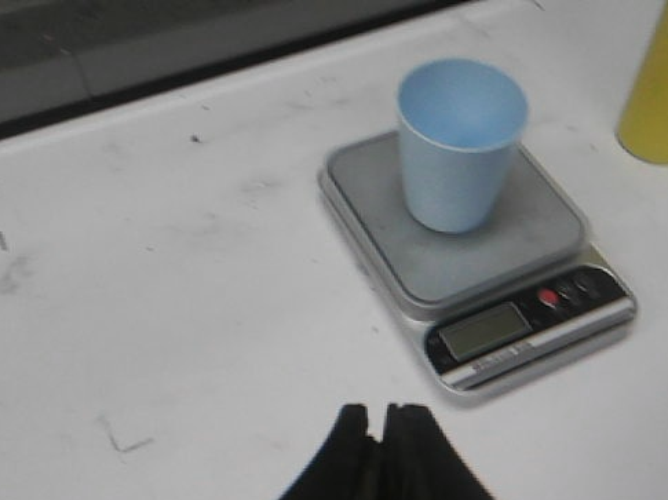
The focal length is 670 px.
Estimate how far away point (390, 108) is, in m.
0.56
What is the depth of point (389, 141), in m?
0.48
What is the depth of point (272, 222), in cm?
48.1
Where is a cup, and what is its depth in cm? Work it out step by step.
Location: (463, 110)
Edges: (422, 224), (476, 62)
Span in pixels = √((476 − 422)² + (224 − 62)²) = 171 px
True span ≈ 10.1 cm
Distance = focal length × true span / span in pixels = 670 × 10.1 / 171 = 39.6 cm
